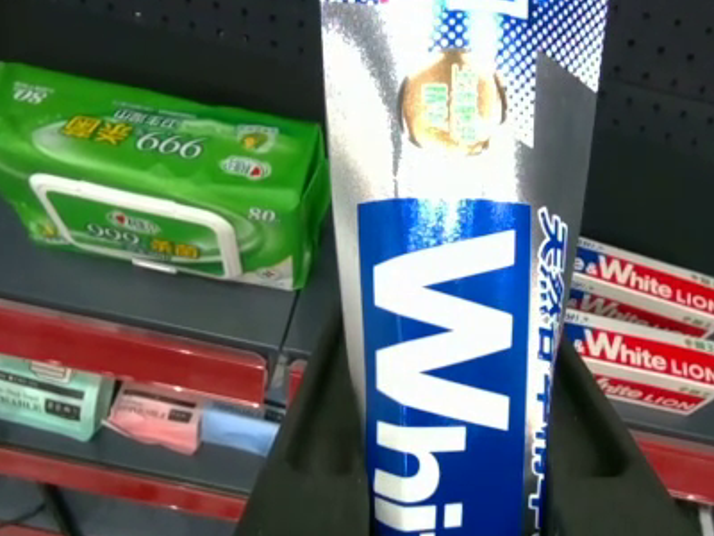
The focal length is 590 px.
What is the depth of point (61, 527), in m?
1.041
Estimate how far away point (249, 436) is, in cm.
75.1
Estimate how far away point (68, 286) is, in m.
0.388
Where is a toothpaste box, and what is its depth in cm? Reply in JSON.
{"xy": [657, 367], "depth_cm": 36.1}
